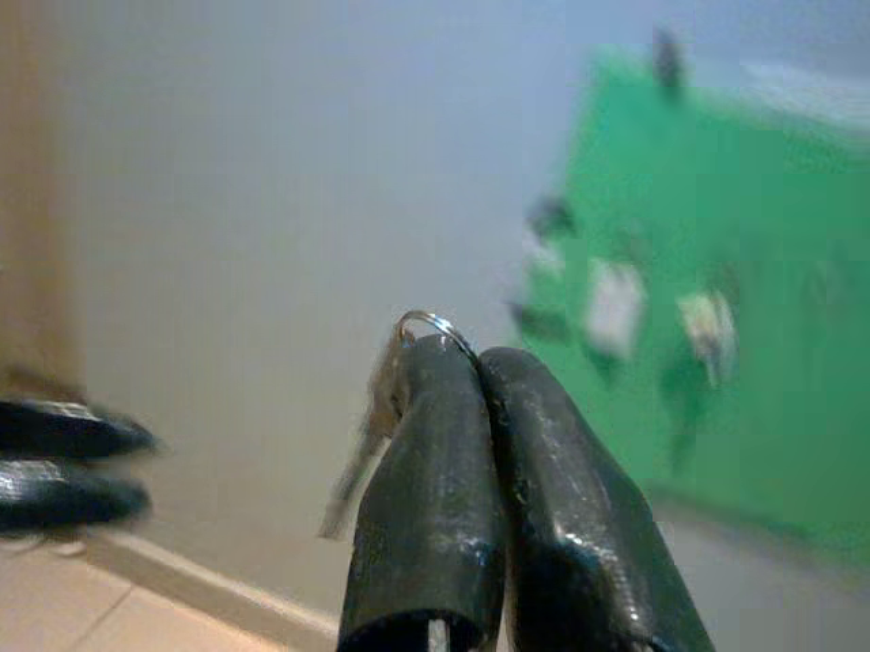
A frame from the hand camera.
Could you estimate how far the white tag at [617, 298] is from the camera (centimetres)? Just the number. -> 55.8
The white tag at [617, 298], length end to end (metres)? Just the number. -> 0.102
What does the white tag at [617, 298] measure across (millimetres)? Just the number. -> 54
